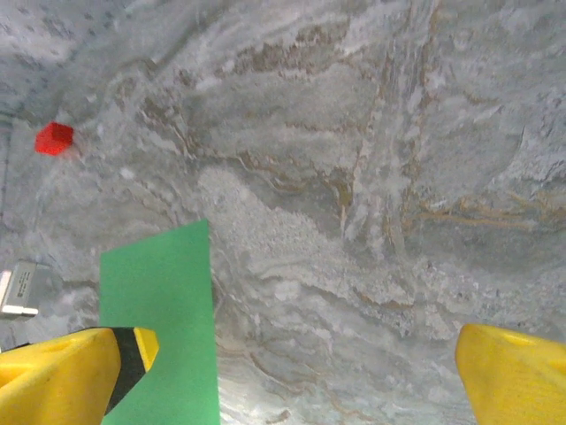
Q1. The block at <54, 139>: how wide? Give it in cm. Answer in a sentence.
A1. Measured across, the block at <54, 139> comes to 6.1 centimetres.

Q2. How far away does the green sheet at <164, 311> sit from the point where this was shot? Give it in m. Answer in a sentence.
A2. The camera sees the green sheet at <164, 311> at a depth of 0.344 metres.

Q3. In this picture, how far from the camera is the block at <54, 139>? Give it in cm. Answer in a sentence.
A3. In this image, the depth of the block at <54, 139> is roughly 51.7 centimetres.

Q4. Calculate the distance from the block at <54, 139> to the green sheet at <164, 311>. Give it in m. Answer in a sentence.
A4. The green sheet at <164, 311> lies at a distance from the block at <54, 139> of about 0.354 metres.

